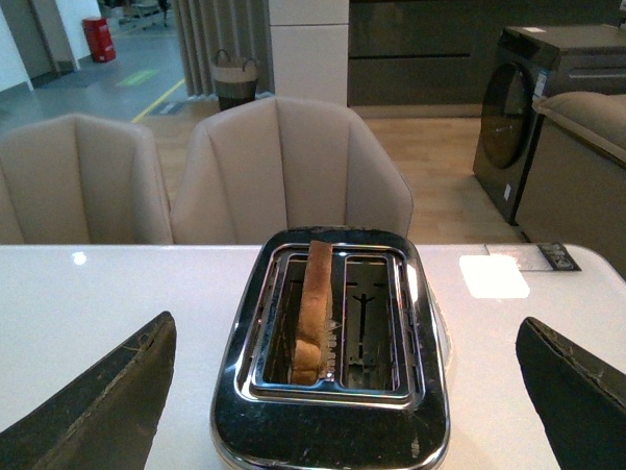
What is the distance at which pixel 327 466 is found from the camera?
0.227 metres

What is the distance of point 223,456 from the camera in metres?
0.239

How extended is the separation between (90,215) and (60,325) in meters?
0.356

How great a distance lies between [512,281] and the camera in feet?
2.126

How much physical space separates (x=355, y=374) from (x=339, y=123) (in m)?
0.571

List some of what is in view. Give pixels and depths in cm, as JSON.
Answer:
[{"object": "bread", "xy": [315, 308], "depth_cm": 28.9}, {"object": "toaster", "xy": [331, 399], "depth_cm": 25.8}]

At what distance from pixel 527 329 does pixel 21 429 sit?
102mm

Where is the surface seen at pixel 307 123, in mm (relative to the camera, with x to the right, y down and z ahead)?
(-11, -236, 880)

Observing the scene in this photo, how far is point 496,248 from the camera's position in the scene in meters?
0.715

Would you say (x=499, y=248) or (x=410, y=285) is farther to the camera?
(x=499, y=248)

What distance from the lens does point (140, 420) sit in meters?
0.082

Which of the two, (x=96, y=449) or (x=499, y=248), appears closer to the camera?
(x=96, y=449)

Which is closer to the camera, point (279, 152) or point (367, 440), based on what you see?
point (367, 440)

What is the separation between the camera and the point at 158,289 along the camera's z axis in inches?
25.59

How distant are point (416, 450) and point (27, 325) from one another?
58.7 cm

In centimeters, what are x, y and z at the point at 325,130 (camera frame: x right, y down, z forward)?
(2.6, -22.1, 88.0)

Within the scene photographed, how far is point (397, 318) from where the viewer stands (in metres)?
0.322

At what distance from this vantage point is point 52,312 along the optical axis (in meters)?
0.611
